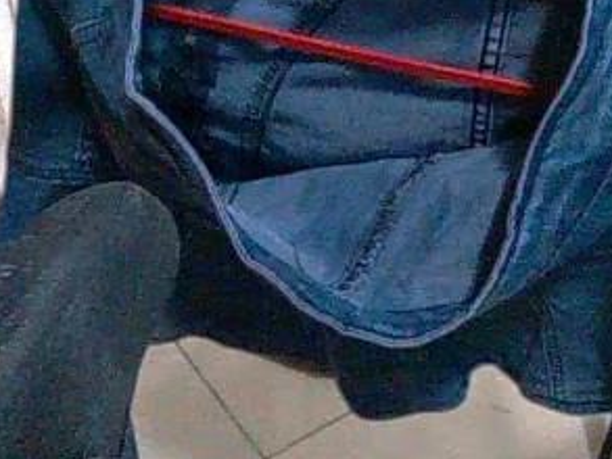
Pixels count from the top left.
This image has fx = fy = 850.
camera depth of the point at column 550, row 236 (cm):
32.9
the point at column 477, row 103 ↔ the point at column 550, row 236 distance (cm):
7.9
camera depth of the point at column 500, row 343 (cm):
44.4
